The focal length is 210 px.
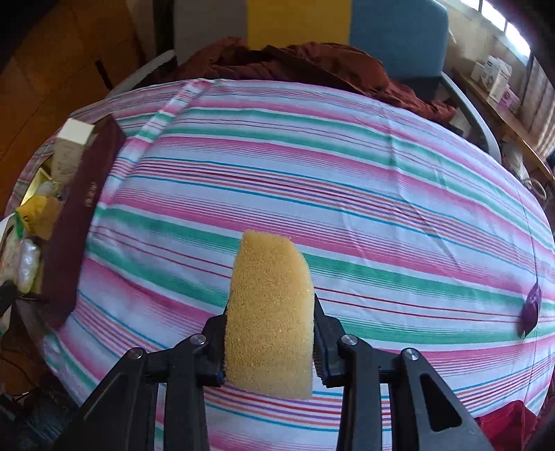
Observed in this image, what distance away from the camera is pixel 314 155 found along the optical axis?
0.208 metres

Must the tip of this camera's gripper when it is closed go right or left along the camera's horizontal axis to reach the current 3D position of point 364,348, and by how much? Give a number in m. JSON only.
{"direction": "right", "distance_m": 0.035}

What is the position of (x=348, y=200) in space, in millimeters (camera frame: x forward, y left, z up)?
(185, -69, 38)

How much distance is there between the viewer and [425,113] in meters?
0.297

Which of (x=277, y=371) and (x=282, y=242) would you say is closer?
(x=277, y=371)

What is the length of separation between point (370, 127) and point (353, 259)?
0.611ft

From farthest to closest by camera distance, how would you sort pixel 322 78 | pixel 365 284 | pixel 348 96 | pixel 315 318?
1. pixel 322 78
2. pixel 348 96
3. pixel 365 284
4. pixel 315 318

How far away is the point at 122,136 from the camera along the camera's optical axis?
0.780ft

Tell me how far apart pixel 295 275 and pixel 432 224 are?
179 millimetres

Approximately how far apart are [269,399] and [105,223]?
0.236 meters

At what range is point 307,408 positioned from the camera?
0.116m

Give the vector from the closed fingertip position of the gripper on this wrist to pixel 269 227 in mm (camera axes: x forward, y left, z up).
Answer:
(47, 4, 49)

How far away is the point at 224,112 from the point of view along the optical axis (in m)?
0.247

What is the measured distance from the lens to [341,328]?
8.5 centimetres

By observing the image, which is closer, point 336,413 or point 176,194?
point 336,413

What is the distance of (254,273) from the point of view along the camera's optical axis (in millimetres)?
86

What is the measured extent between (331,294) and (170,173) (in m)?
0.200

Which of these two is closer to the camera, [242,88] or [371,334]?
[371,334]

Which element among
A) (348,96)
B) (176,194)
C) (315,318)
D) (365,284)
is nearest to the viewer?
(315,318)

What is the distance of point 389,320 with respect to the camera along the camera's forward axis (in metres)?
0.141

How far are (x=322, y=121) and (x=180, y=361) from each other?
274 millimetres

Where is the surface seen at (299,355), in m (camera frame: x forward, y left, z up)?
(0.070, -0.010, -0.042)

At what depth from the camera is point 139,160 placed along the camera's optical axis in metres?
0.230

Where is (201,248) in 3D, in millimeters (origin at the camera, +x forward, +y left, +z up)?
(169, 59, -6)

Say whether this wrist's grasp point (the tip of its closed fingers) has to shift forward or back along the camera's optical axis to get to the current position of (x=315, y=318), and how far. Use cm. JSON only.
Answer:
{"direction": "back", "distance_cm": 4.0}

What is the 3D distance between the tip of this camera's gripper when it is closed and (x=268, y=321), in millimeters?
54

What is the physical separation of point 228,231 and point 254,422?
0.154m
